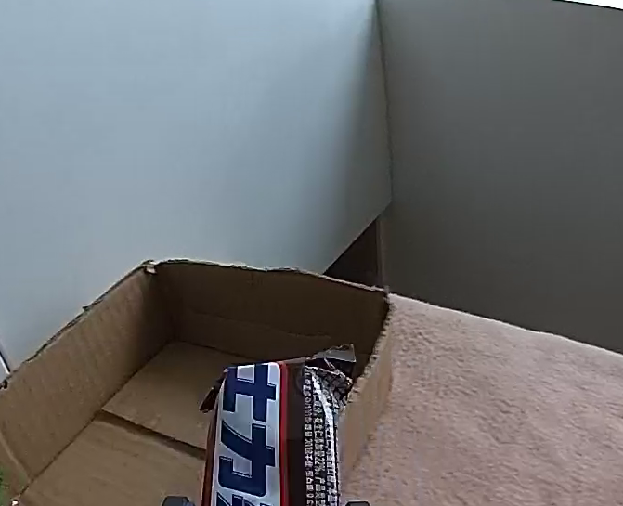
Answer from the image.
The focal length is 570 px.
Question: depth check: the surface at (463, 196) beyond the surface at (516, 329)?
Answer: yes

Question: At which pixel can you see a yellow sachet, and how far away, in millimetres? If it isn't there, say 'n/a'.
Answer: n/a

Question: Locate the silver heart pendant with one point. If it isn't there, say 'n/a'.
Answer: n/a

Question: Can you measure the surface at (69, 503) to the surface at (312, 247)? (Unit: millimetres)
Answer: Approximately 445 mm.

